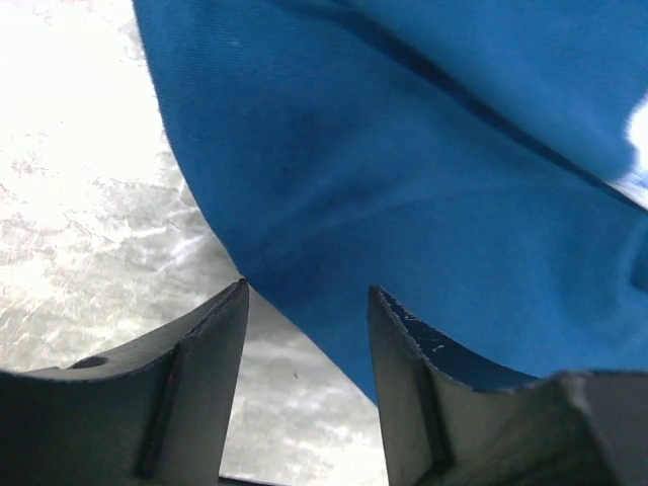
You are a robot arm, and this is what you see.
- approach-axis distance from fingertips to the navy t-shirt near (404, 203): 2.5cm
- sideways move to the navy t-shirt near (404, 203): Right: 3.6cm
